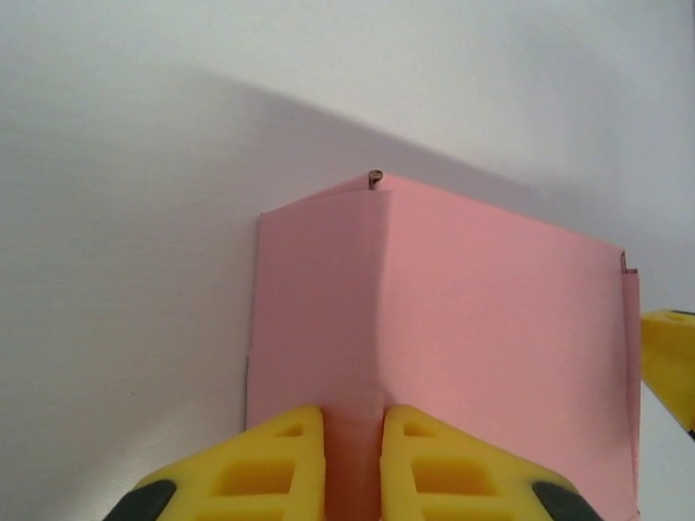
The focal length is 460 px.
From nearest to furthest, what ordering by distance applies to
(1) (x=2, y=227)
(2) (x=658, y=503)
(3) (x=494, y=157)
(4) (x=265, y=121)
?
(1) (x=2, y=227) < (4) (x=265, y=121) < (3) (x=494, y=157) < (2) (x=658, y=503)

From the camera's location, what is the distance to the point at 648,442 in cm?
37.3

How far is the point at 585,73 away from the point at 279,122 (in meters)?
0.270

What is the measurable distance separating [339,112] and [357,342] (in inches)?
3.40

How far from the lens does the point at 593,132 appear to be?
31.7 cm

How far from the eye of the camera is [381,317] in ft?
0.302

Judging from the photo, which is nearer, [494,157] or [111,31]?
[111,31]

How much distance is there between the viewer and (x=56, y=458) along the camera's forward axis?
0.091 metres

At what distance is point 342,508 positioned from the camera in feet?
0.274

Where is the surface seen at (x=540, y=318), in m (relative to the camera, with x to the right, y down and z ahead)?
(0.062, 0.018, 0.147)

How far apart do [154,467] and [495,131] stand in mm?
197

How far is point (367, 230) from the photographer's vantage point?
95mm

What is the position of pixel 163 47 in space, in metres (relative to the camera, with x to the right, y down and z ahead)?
(-0.044, -0.051, 0.111)

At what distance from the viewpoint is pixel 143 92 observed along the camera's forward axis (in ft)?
0.350

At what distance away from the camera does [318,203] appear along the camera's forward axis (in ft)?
0.346

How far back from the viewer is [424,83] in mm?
183

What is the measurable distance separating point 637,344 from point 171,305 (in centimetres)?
19.6

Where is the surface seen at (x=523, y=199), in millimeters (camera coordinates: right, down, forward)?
(90, -32, 237)

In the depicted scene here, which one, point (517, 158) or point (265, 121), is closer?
point (265, 121)

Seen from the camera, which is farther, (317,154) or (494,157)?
(494,157)

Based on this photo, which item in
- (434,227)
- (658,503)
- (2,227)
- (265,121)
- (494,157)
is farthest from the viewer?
(658,503)

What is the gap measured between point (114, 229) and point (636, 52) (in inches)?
18.44

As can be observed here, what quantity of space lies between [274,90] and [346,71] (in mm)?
32
